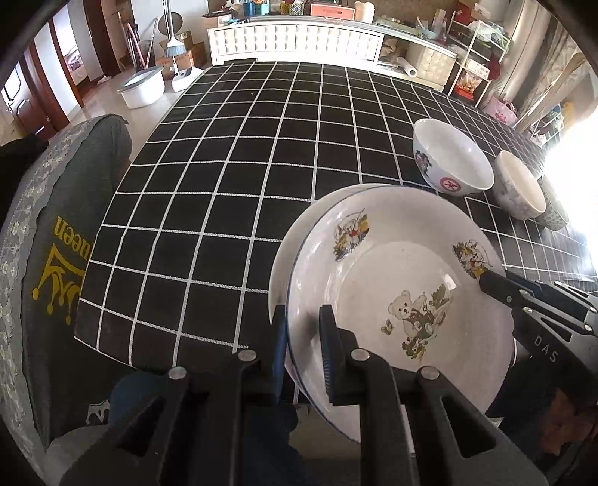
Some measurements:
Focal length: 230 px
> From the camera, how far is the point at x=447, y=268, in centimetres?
17.9 cm
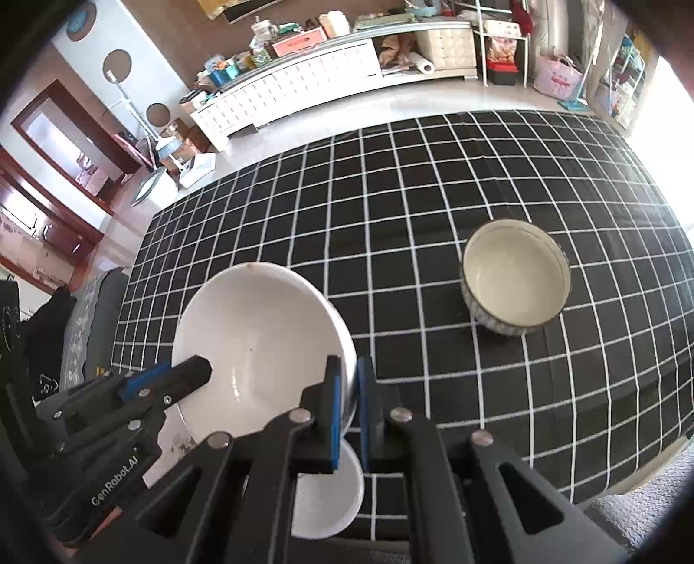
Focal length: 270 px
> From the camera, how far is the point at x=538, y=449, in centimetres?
16.7 cm
